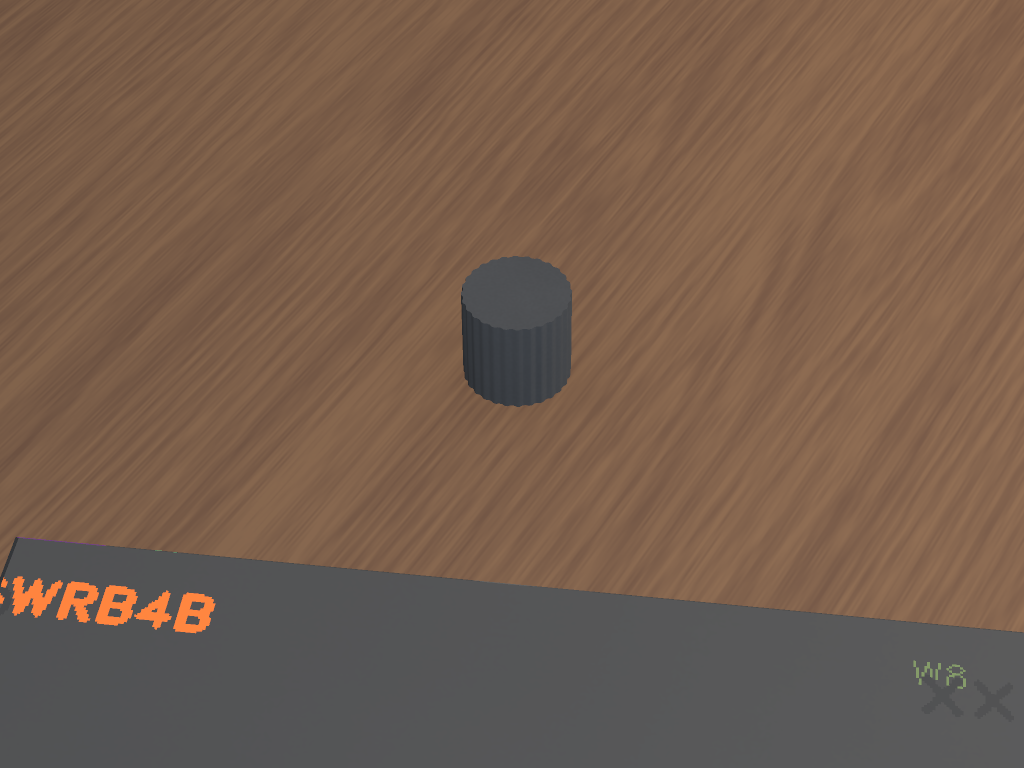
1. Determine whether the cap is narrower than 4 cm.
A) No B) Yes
B
